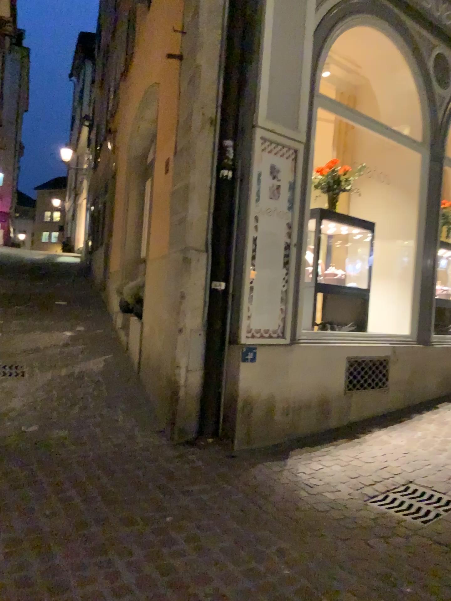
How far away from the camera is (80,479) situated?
2816mm

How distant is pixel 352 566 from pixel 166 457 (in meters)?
1.44

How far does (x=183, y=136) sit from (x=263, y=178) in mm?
752

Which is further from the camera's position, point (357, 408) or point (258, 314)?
point (357, 408)

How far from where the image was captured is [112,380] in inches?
191

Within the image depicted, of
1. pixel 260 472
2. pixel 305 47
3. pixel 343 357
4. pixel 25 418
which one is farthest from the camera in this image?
pixel 343 357

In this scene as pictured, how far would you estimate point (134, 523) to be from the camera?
238 centimetres

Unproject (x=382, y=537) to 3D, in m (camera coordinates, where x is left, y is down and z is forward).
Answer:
(-0.78, 1.21, 2.48)

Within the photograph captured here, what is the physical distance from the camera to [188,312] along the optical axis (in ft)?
12.2

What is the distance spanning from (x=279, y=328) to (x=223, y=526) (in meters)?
1.83

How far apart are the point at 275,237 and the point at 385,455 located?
1.84m

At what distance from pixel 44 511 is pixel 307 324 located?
9.02 feet

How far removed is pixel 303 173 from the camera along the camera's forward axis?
3986 mm

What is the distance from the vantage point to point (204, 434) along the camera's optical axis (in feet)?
12.2

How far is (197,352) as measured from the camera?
12.2 feet

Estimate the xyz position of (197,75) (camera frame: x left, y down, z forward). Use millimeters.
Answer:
(210, -1683, 3844)

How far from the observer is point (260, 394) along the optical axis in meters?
3.81

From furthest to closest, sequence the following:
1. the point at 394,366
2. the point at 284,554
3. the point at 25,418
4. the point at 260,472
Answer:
the point at 394,366 → the point at 25,418 → the point at 260,472 → the point at 284,554

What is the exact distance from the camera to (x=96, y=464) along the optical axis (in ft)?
9.94

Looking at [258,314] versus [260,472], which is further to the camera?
[258,314]

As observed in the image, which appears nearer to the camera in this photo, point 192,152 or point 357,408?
point 192,152

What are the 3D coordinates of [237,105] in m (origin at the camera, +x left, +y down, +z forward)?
(-0.10, -1.44, 3.81)

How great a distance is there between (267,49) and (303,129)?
2.12 ft
